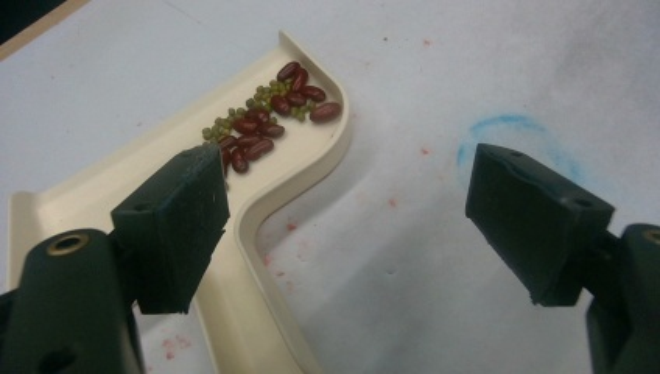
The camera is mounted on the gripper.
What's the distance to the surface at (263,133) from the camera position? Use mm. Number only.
178

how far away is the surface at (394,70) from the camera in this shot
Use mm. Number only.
182

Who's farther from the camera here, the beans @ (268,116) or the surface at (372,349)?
beans @ (268,116)

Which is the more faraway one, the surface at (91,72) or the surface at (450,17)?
surface at (91,72)

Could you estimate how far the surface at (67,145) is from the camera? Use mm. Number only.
221

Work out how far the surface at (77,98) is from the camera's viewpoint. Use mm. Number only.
246

